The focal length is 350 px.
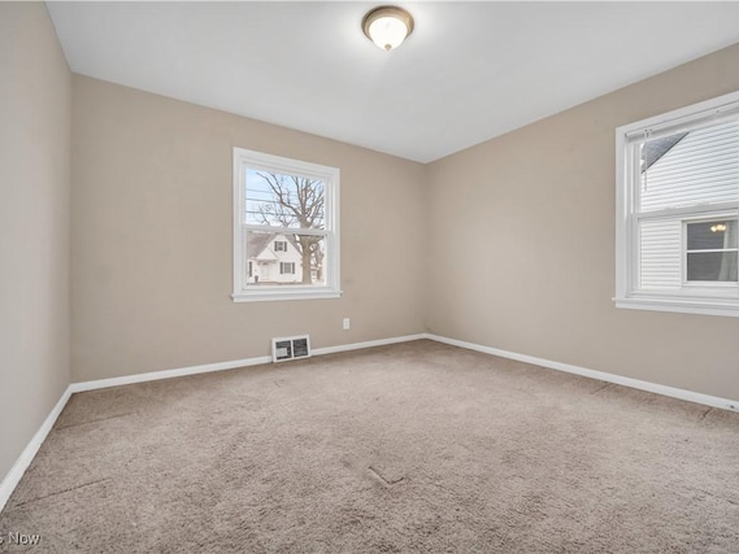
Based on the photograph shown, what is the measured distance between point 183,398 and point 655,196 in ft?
13.0

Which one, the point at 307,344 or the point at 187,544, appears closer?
the point at 187,544

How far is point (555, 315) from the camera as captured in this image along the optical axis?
11.0ft

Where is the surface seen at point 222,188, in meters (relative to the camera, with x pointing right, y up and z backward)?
(-1.39, 0.84, -3.41)

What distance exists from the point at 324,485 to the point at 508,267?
9.86 ft

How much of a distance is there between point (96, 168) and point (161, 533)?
2.77 metres

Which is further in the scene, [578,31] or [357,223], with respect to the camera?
[357,223]

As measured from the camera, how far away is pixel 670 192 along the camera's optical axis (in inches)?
104

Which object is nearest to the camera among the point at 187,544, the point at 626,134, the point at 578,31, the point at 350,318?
the point at 187,544

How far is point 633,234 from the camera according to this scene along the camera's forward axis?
2.81m

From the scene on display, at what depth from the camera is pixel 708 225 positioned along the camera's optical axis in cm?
245

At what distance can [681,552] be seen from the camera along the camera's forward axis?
115 centimetres

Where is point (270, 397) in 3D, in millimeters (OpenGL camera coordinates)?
(-734, -906, -2677)

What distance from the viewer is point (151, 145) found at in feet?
10.1

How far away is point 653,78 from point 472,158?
6.04 ft

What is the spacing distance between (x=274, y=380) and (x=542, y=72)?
10.8 feet

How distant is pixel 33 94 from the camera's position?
6.24 feet

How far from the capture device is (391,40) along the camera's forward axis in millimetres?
2209

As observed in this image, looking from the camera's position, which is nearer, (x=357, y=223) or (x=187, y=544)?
(x=187, y=544)

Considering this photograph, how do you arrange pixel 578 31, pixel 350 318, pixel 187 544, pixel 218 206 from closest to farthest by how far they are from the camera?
pixel 187 544 → pixel 578 31 → pixel 218 206 → pixel 350 318

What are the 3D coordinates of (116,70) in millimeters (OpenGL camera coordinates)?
(-1929, 1579, -2774)

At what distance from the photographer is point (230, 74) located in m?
2.79

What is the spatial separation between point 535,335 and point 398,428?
2.09m
